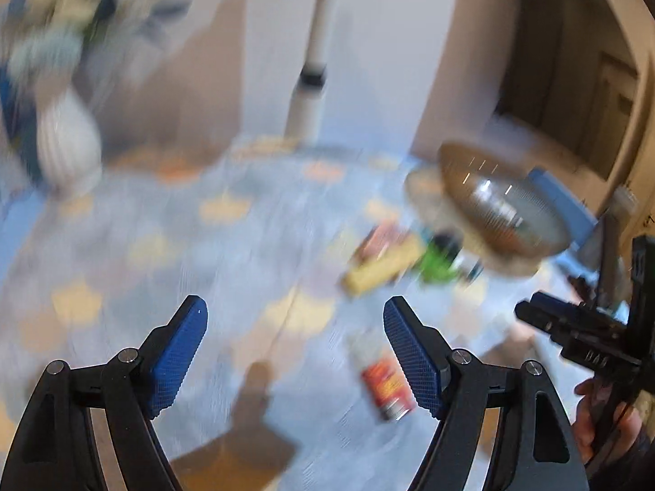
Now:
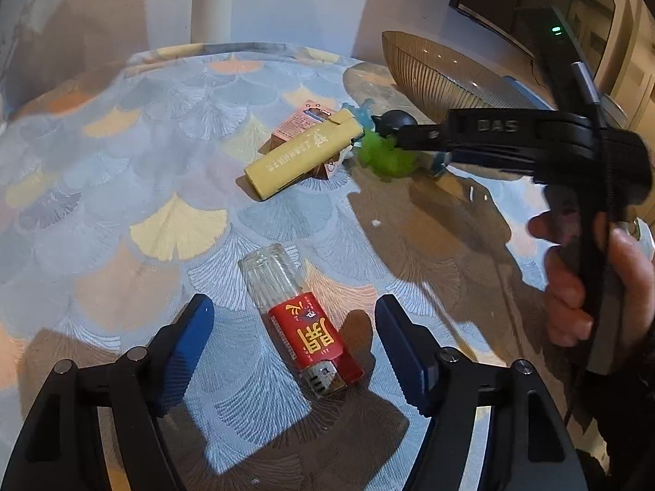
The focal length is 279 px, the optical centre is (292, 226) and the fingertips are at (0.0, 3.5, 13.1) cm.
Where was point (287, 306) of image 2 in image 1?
[374, 368]
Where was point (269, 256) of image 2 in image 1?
[364, 336]
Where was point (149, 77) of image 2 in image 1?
[254, 170]
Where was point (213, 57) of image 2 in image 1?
[304, 159]
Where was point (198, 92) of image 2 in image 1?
[300, 198]
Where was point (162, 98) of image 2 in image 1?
[270, 197]
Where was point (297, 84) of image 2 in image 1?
[371, 194]
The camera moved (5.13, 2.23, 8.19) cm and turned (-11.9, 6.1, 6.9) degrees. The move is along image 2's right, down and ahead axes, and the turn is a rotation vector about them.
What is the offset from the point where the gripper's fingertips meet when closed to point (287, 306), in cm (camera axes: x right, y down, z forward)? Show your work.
Match in image 1: (374, 368)
Lens distortion: too large to triangulate
Estimated depth: about 11.7 cm
Right of the camera = (x - centre x) * depth / focal length = (287 - 292) * 11.7 / 279 = -0.2 cm
Down from the camera = (y - centre y) * depth / focal length = (306 - 226) * 11.7 / 279 = 3.4 cm
Offset = (right, down, depth) - fingertips = (-0.2, 3.4, 11.7) - (0.0, 3.5, 13.1) = (-0.2, -0.1, -1.4) cm
Between the fingers? yes
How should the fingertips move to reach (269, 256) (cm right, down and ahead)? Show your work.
Match in image 1: (364, 336)
Lens distortion: too large to triangulate
Estimated depth: about 14.0 cm
Right of the camera = (x - centre x) * depth / focal length = (269 - 292) * 14.0 / 279 = -1.2 cm
Down from the camera = (y - centre y) * depth / focal length = (256 - 226) * 14.0 / 279 = 1.5 cm
Offset = (right, down, depth) - fingertips = (-1.2, 1.5, 14.0) - (0.0, 3.5, 13.1) = (-1.2, -2.0, 0.9) cm
Between the fingers? maybe
